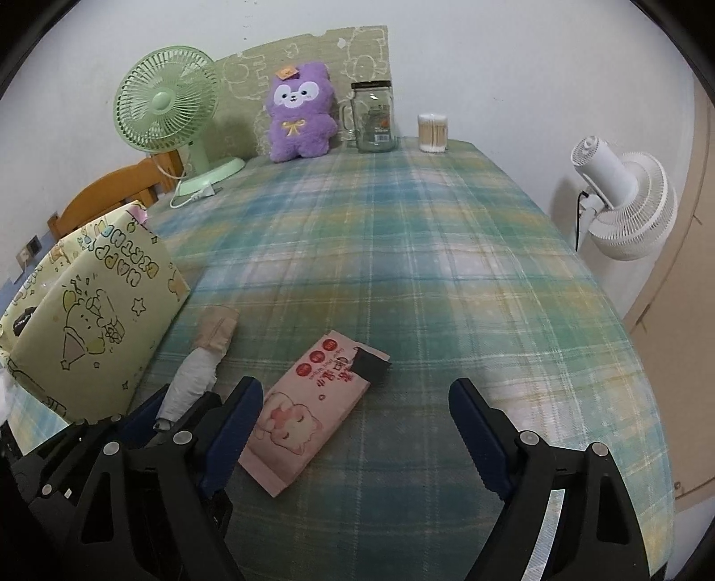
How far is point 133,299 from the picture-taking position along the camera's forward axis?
0.478ft

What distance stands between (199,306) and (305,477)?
0.161m

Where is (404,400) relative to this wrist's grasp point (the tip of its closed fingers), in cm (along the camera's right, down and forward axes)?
(2.4, 1.0, 0.4)

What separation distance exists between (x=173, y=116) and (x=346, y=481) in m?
0.554

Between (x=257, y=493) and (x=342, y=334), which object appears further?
(x=342, y=334)

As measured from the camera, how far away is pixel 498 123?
0.452 metres

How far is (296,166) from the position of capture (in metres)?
0.433

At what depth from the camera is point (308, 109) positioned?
40.8cm

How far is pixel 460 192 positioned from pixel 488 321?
202 mm

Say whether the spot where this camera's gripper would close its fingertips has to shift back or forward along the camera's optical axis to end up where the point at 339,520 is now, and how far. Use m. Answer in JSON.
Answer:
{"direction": "back", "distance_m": 0.035}

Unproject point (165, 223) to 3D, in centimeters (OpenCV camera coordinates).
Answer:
(-31.5, -14.0, 36.1)

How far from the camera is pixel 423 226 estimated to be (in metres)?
0.243

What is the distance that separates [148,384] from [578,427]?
0.896 feet

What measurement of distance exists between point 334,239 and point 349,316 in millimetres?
94

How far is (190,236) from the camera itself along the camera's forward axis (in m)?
0.301

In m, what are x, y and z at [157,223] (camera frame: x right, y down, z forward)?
(-0.342, -0.146, 0.369)

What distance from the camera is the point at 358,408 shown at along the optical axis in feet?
0.435

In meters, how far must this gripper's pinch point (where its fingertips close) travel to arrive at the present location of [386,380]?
0.020

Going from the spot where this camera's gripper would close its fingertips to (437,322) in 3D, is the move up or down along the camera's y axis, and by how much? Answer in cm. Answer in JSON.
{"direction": "up", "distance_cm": 2.8}

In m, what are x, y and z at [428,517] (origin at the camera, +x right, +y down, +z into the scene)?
(0.031, 0.091, 0.091)

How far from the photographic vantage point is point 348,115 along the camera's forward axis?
47.6 cm

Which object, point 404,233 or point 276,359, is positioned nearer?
point 276,359

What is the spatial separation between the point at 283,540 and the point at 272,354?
4.24 inches

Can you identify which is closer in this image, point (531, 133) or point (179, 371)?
point (179, 371)

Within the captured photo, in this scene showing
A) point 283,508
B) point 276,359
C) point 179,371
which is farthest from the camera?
point 276,359

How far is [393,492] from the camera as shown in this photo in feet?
0.332

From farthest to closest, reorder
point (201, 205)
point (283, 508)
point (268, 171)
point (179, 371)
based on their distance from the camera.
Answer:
point (268, 171), point (201, 205), point (179, 371), point (283, 508)
